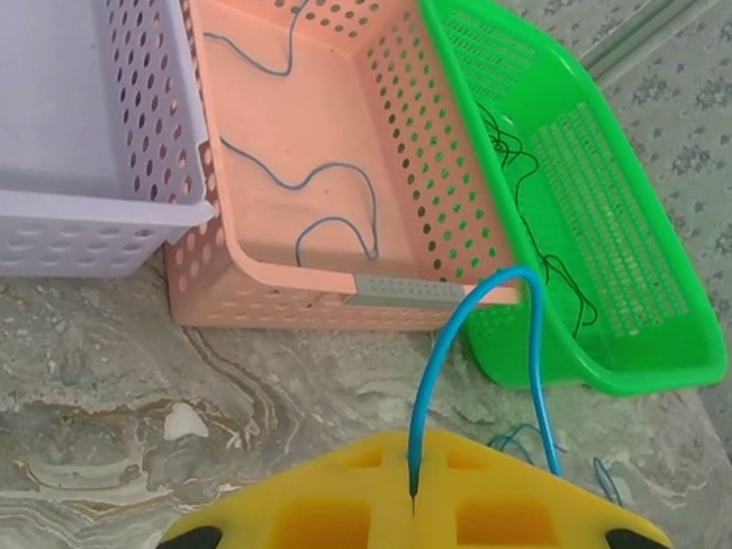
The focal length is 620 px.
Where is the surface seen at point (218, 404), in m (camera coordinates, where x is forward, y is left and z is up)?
(0.319, 0.074, -0.065)

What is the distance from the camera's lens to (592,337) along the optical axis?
0.563 meters

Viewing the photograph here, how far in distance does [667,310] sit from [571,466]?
0.596 ft

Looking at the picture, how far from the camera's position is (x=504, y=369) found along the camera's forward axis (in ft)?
1.419

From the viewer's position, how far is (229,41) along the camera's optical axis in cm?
44.1

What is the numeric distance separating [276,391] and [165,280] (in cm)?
8.4

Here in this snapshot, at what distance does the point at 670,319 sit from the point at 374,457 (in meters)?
0.536

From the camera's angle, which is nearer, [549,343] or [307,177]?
[549,343]

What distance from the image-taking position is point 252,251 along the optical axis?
37.3cm

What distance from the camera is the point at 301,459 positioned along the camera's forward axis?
334mm

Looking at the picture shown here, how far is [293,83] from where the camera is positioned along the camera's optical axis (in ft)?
1.543

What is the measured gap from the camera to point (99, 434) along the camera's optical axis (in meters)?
0.279

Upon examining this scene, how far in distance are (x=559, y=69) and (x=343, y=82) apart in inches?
10.04

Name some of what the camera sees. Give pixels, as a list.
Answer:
- thin blue cable (535, 318)

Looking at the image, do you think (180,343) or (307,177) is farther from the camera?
(307,177)

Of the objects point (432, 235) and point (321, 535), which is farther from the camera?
point (432, 235)

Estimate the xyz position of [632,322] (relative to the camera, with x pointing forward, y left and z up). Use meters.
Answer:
(0.566, -0.251, -0.046)

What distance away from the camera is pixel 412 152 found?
1.558 feet
